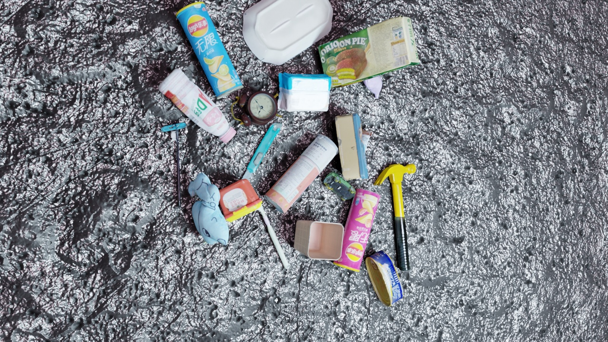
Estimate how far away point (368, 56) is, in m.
1.05
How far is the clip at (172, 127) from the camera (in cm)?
100.4
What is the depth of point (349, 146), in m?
1.10
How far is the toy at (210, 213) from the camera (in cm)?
99.6
